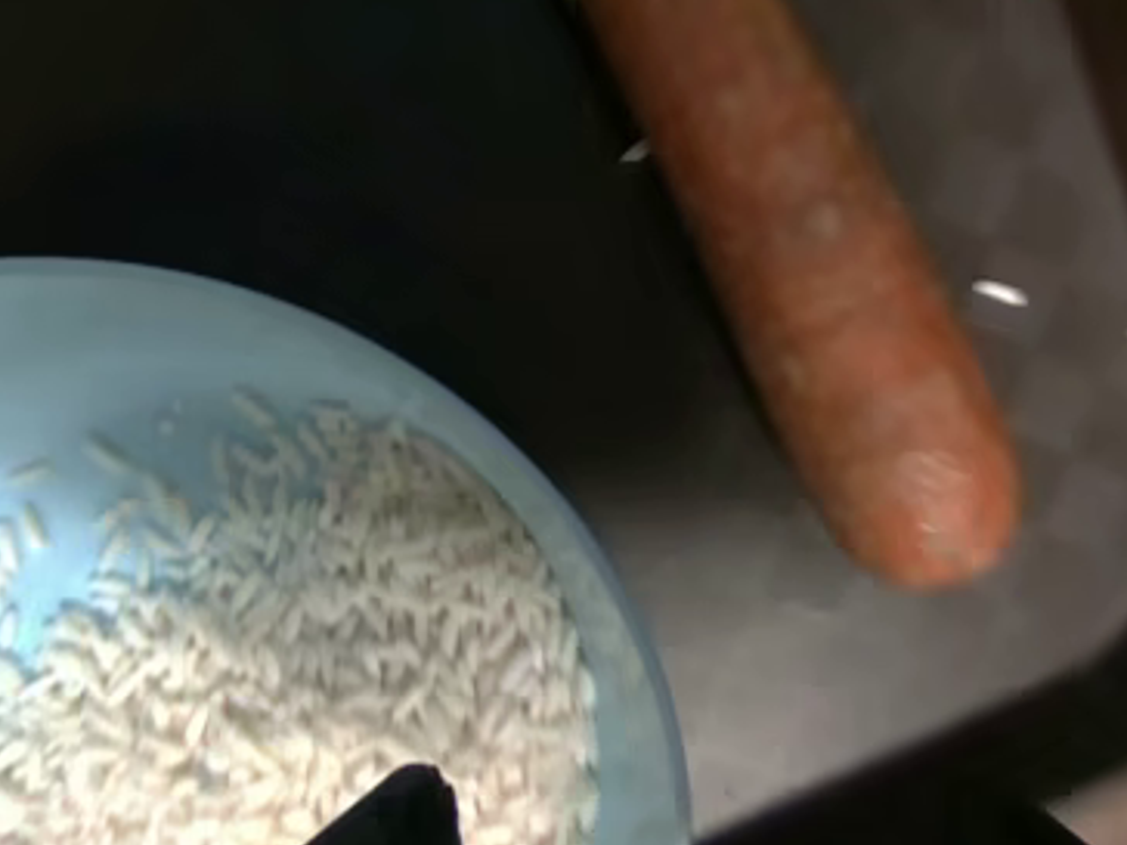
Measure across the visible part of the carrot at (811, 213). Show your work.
Actual size ≈ 2.4 cm
Edge pixels: (703, 264), (886, 179)
Size in the image = √((886 − 703)² + (264 − 179)²) = 202 px
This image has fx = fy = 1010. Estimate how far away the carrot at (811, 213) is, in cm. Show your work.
Depth = focal length × actual size / size in the image = 1010 × 2.4 / 202 = 12.0 cm
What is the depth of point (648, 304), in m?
0.141
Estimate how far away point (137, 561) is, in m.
0.137
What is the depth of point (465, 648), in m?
0.135
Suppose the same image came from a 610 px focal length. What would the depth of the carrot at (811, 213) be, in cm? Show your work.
Depth = focal length × actual size / size in the image = 610 × 2.4 / 202 = 7.2 cm
